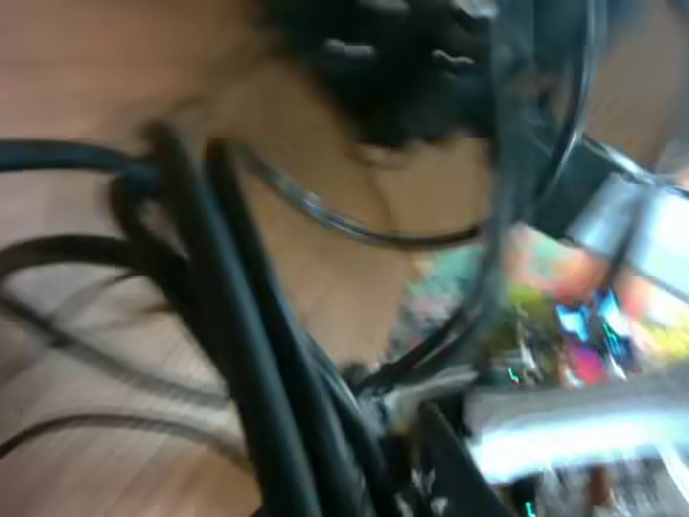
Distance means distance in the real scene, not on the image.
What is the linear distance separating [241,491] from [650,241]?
351 mm

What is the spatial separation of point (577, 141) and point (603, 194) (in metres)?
0.036

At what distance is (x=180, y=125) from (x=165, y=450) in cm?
28.0

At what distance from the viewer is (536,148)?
25.0 centimetres

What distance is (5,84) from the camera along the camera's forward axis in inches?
12.26

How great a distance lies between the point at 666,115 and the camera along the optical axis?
2.252 feet

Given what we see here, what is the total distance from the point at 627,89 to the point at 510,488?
145.3cm

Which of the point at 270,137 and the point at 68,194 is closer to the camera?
the point at 68,194

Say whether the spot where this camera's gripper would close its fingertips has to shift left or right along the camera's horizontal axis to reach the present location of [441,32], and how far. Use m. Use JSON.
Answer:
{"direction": "right", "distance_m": 0.032}

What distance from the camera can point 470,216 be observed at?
0.860 m

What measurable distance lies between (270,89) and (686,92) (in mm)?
626

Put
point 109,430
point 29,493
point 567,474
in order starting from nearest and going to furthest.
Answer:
1. point 29,493
2. point 109,430
3. point 567,474

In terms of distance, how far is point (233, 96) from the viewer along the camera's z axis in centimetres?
53.9

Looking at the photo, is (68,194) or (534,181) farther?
(68,194)

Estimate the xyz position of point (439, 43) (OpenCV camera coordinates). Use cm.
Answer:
(4.1, -9.2, 19.5)

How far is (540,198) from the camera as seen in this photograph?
0.264 meters

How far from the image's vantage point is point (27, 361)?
273 mm

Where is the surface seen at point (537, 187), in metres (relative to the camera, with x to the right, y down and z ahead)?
(0.112, -0.041, 0.261)

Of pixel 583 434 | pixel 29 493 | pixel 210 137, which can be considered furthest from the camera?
pixel 210 137

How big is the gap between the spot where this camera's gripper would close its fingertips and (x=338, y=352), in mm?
491

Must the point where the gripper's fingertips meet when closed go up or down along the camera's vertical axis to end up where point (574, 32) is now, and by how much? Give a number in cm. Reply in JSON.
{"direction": "up", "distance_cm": 15.3}

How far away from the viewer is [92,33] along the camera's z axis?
386 mm

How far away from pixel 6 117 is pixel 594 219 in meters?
0.365

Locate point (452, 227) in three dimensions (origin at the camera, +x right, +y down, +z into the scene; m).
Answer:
(0.209, -0.059, 0.880)

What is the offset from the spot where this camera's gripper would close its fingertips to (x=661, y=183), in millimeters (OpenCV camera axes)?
(182, -80, 167)

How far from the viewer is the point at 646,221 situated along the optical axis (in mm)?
265

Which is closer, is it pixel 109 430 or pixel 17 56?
pixel 109 430
